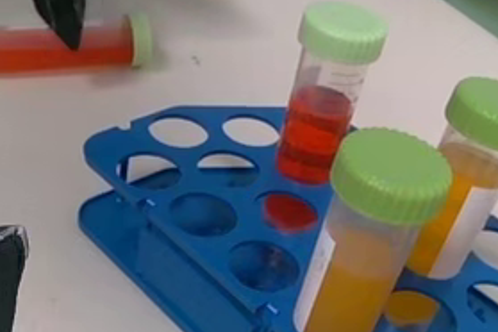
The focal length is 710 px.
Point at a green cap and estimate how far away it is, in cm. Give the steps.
Pixel: (390, 175)
Opposite edges: (338, 155), (444, 198)
Size in the image = √((444 - 338)² + (198 - 155)²) = 114 px
Physical size ≈ 3.1 cm
Depth = focal length · physical size / size in the image = 710 · 3.1 / 114 = 19.3 cm
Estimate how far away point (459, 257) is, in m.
0.267
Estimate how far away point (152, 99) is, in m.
0.418
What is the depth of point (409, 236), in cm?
20.1
